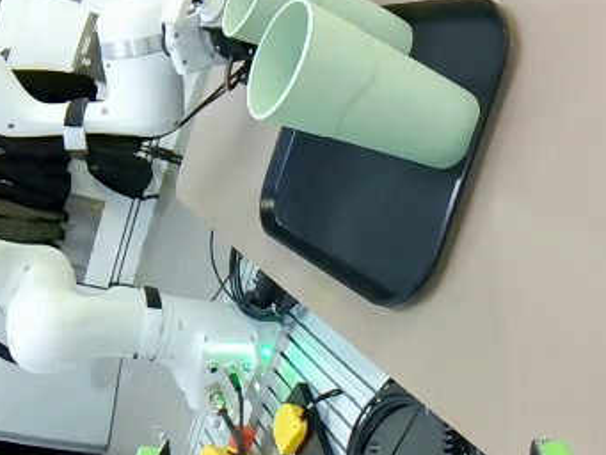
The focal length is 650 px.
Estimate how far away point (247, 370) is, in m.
0.97
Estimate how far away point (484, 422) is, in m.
0.41
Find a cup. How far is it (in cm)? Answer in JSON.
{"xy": [326, 80], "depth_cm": 39.1}
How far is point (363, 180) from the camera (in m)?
0.59
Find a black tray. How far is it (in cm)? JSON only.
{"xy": [365, 214], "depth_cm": 57.9}
